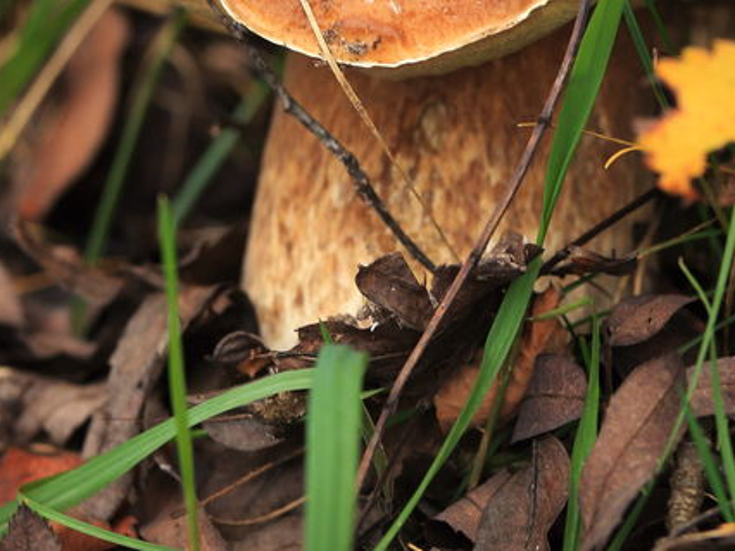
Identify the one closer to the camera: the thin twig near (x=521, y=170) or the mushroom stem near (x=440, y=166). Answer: the thin twig
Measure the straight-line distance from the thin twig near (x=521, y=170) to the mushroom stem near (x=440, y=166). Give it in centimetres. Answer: around 4.1 cm
